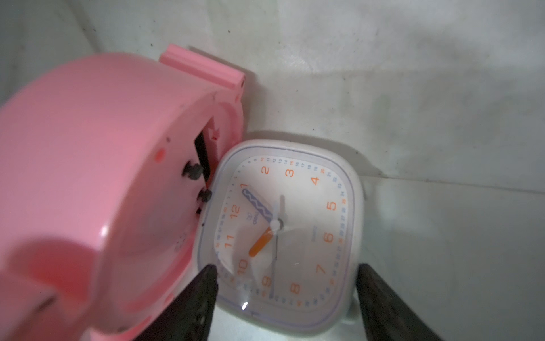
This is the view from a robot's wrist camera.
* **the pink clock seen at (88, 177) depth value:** 5.6 cm
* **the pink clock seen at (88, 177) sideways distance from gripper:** left 5.7 cm
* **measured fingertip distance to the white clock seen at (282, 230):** 2.1 cm
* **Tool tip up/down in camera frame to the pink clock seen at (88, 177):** up
